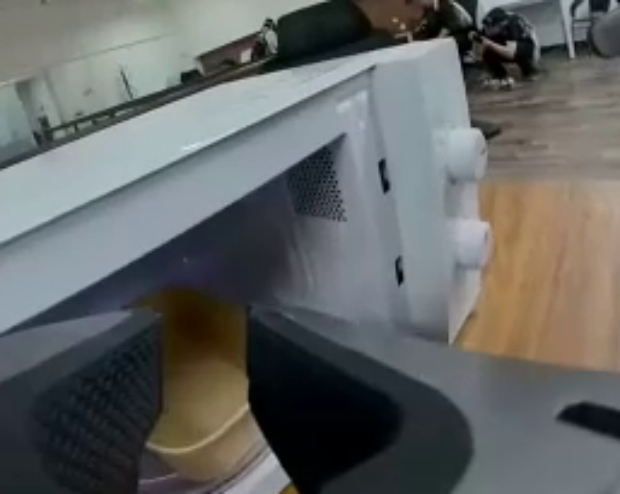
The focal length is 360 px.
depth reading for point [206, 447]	203 mm.
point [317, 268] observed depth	314 mm.
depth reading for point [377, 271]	276 mm.
